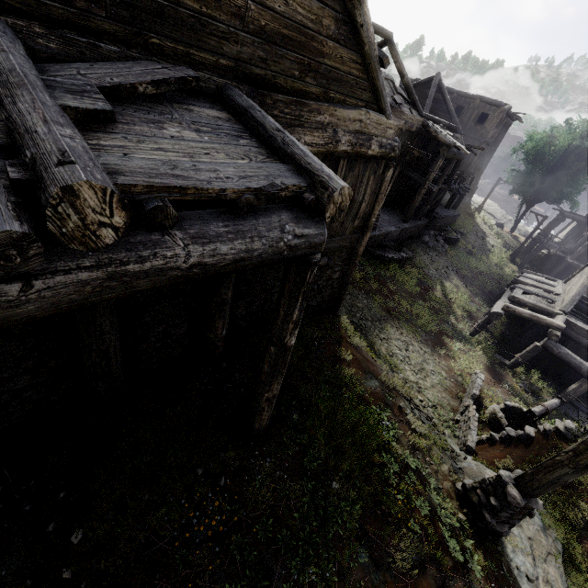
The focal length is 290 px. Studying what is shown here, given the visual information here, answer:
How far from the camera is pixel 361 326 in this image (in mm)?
12625

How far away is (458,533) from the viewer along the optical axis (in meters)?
5.43

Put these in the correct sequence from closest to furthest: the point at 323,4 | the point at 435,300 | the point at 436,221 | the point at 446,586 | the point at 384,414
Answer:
the point at 323,4
the point at 446,586
the point at 384,414
the point at 435,300
the point at 436,221

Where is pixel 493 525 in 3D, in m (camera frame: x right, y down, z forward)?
(3.61, 4.18, 5.32)

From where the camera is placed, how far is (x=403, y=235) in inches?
795

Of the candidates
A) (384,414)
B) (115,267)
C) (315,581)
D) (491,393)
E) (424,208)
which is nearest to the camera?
(115,267)

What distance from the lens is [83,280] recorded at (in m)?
1.85

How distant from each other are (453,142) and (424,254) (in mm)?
7219

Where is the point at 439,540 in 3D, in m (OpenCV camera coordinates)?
(2.59, 4.40, 5.24)

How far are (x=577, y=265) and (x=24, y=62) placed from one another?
35.5 m

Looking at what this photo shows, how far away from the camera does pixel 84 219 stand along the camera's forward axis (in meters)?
1.71

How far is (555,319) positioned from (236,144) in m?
18.3

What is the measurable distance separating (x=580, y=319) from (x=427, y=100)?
1910cm

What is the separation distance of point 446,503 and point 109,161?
7460 mm

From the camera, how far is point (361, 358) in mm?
8484

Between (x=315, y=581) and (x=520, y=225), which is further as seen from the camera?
(x=520, y=225)

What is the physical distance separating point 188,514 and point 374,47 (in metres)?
8.08

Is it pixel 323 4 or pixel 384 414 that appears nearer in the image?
pixel 323 4

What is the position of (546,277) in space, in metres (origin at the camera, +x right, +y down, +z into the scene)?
(18.89, -1.20, 22.02)

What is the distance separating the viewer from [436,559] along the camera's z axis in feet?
16.4

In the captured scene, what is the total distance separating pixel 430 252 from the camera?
72.3ft

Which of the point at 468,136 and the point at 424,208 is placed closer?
the point at 424,208

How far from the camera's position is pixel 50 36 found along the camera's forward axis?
8.71 feet
